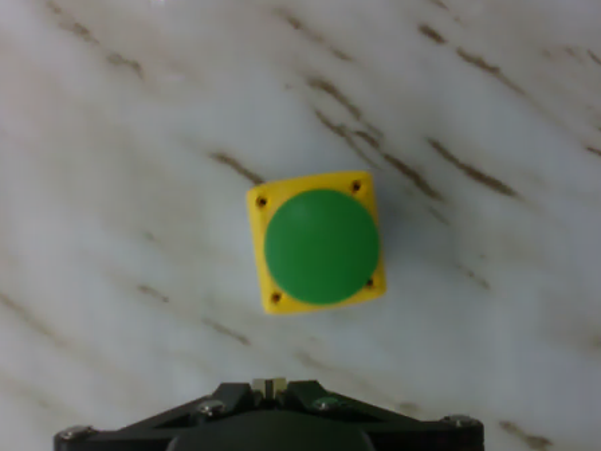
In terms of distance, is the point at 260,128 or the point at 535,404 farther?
the point at 535,404

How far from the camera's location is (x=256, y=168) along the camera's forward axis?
0.39m

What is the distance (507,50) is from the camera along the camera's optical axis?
1.302ft

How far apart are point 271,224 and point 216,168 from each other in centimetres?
9.7

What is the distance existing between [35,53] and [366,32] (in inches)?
8.24

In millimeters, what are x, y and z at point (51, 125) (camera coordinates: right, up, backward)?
(-157, 63, -379)

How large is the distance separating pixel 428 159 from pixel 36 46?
25.9cm

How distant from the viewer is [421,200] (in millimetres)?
400

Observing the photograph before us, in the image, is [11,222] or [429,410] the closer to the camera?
[11,222]

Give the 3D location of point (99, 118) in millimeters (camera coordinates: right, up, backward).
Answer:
(-127, 68, -381)

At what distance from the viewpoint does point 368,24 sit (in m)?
0.39

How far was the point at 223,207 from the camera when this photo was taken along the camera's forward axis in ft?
1.28

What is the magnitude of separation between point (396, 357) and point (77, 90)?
0.27 m

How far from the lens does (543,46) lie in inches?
15.69

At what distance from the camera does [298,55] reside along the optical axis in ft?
1.27

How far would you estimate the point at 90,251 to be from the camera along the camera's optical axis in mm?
386

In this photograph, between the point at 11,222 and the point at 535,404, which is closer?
the point at 11,222

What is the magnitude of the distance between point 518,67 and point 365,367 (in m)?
0.22

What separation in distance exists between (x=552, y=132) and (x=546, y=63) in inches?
1.74

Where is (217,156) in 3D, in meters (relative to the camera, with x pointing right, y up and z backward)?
(-0.053, 0.045, -0.388)

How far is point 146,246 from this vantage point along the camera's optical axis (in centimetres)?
38.9
